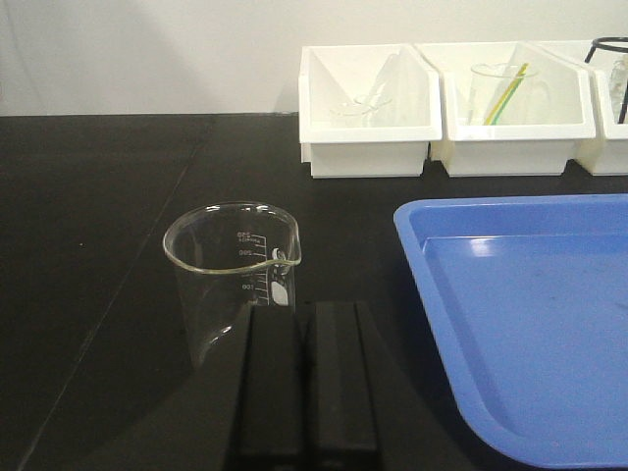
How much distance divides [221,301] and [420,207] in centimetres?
23.4

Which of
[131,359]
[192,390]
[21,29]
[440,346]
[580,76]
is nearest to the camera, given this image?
[192,390]

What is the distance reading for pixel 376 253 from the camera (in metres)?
0.428

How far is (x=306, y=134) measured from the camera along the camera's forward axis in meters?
0.519

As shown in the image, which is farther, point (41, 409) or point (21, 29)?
point (21, 29)

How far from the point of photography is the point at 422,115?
0.539 meters

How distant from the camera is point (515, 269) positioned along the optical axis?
1.303 ft

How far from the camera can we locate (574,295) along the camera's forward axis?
1.204 ft

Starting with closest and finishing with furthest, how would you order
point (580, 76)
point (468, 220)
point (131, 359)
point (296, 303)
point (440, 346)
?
point (440, 346) → point (131, 359) → point (296, 303) → point (468, 220) → point (580, 76)

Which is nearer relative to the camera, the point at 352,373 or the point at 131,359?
the point at 352,373

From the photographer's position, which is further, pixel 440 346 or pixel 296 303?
pixel 296 303

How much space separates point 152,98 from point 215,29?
0.510 feet

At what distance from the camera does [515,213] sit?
43.5cm

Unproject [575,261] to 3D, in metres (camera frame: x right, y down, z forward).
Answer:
(0.225, 0.040, 0.404)

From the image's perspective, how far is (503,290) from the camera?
375 millimetres

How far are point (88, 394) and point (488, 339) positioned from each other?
0.262m

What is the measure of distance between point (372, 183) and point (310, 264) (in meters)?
0.173

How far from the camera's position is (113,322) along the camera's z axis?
1.185ft

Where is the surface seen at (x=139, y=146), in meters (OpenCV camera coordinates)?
(-0.229, -0.094, 0.677)

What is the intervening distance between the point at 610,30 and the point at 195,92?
64.4 centimetres

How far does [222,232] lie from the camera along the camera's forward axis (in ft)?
1.000

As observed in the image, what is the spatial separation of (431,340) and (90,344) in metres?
0.237

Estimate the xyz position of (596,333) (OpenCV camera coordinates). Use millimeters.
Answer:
(198, 81, 330)
